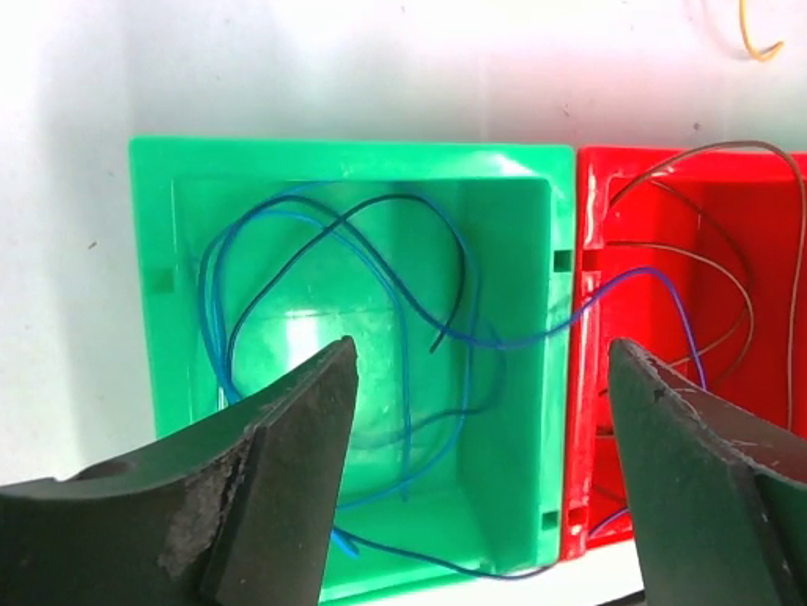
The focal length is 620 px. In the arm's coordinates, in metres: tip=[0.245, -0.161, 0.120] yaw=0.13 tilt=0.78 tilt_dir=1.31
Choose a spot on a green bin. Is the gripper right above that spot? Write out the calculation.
Green bin: at (483, 510)
Where the gripper would land: (389, 280)
Offset right in the picture ≈ 0.030 m
Offset up in the picture ≈ -0.094 m
Picture right, in the arm's axes = (cos(yaw), sin(yaw)) = (cos(0.13), sin(0.13)) = (0.992, 0.130)
Picture up, in the arm's axes = (-sin(yaw), cos(yaw)) = (-0.130, 0.992)
Move = offset right × picture right + offset up × picture up = 0.030 × (0.992, 0.130) + (-0.094) × (-0.130, 0.992) = (0.042, -0.089) m
Target = tip + move = (0.245, -0.161) + (0.042, -0.089) = (0.287, -0.250) m
Distance to move = √(0.042² + (-0.089)²) = 0.098 m
Lined up (within 0.02 m)? 0.098 ≥ 0.02, so no
